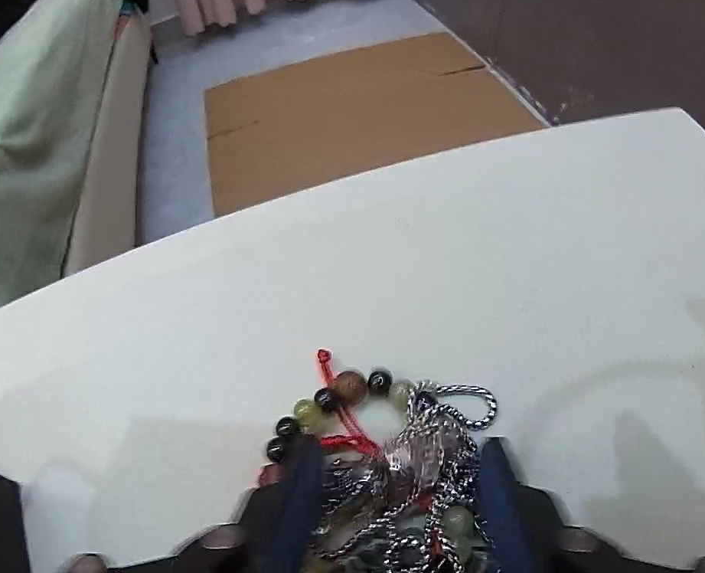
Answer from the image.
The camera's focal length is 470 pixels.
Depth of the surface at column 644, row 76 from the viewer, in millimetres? around 570 millimetres
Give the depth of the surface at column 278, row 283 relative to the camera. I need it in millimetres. around 167 millimetres
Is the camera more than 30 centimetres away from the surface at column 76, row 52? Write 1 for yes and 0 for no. 1
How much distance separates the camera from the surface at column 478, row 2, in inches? around 37.9 inches
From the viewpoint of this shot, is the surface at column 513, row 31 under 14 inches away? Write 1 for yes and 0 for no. 0
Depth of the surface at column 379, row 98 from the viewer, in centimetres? around 98.9 centimetres
